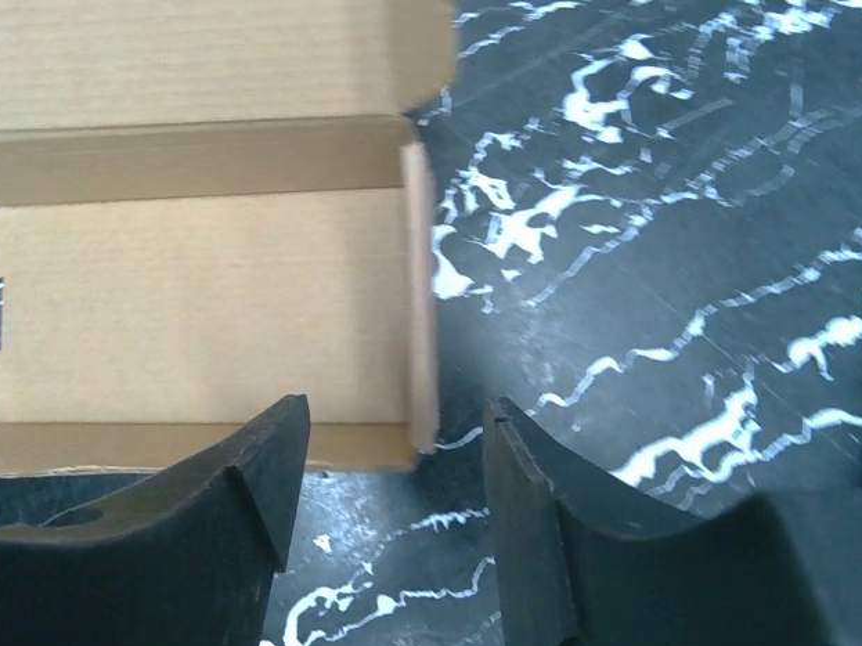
[request] How far is the fingertip position from the paper box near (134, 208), in mm? Roughly is fine.
[reply] 156 millimetres
